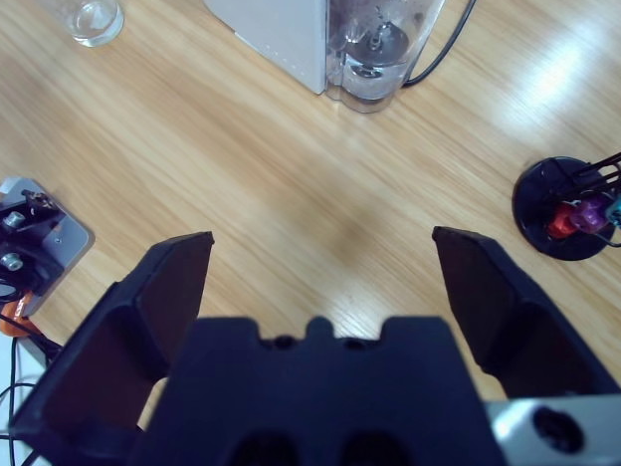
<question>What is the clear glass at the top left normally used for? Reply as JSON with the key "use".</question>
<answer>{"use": "holding a drink"}</answer>
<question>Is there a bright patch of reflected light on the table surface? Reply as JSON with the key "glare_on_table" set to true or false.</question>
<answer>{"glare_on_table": true}</answer>
<question>Please compute the straight-line distance between the capsule rack at 570,209 and the spot at pixel 9,215.</question>
<answer>about 52.6 centimetres</answer>
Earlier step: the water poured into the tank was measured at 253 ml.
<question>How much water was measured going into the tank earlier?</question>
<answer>253 ml</answer>
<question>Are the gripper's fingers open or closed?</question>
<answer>Open</answer>
<question>Camera distance of the capsule rack at 570,209?</question>
<answer>about 26.2 centimetres</answer>
<question>At what distance from the camera does the spot at pixel 183,33 appear?</question>
<answer>about 35.2 centimetres</answer>
